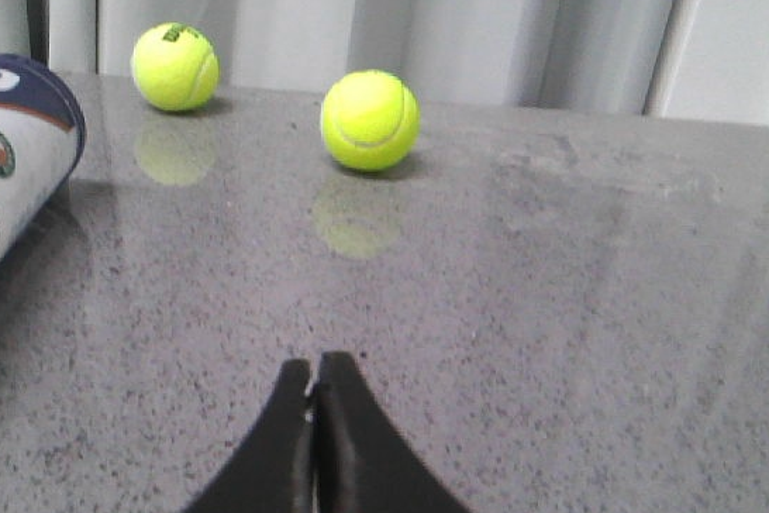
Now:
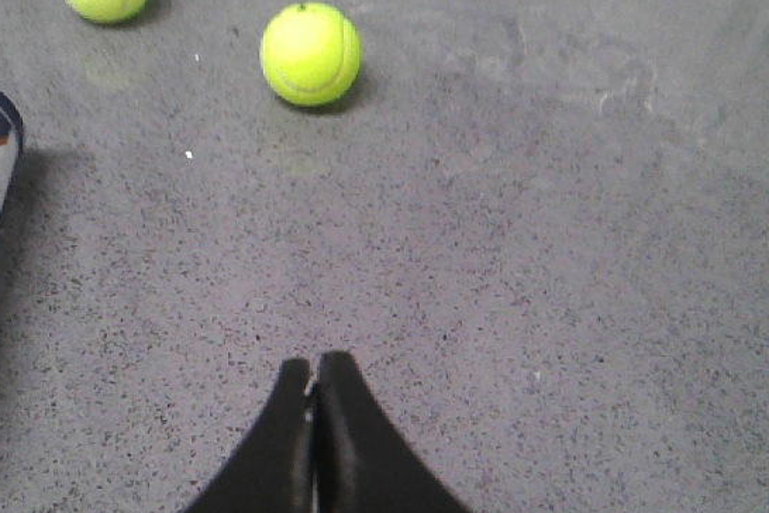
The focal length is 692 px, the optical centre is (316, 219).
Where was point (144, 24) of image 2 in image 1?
[206, 116]
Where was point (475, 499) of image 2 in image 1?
[588, 494]
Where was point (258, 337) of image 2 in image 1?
[311, 328]
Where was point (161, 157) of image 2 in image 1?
[214, 194]
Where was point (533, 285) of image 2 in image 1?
[623, 314]
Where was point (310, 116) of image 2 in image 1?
[366, 179]
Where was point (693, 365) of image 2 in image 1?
out of view
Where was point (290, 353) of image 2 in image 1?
[348, 344]
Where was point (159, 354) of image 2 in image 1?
[199, 331]
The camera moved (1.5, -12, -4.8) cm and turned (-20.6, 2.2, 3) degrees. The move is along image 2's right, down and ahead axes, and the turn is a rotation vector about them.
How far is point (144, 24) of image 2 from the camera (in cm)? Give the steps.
Match in image 1: (206, 116)
Lens distortion: small
Corrected for the turn = (206, 116) rotated by (20.6, -2.2, -3) degrees = (149, -160)
Shift in y = -160 - 24 = -184 px
Pixels from centre = -160 - 219 = -379 px
Depth = (focal length * move down - pixels from centre * move ahead) / shift = (692 * (-12) - (-379) * (-4.8)) / (-184) = (-8304 - 1819.2) / (-184) = -10123.2 / (-184) = 55.0 cm
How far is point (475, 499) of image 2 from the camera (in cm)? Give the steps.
Match in image 1: (588, 494)
Lens distortion: small
Corrected for the turn = (588, 494) rotated by (20.6, -2.2, -3) degrees = (547, 218)
Shift in y = 218 - 499 = -281 px
Pixels from centre = 218 - 219 = -1 px
Depth = (focal length * move down - pixels from centre * move ahead) / shift = (692 * (-12) - (-1) * (-4.8)) / (-281) = (-8304 - 4.8) / (-281) = -8308.8 / (-281) = 29.6 cm
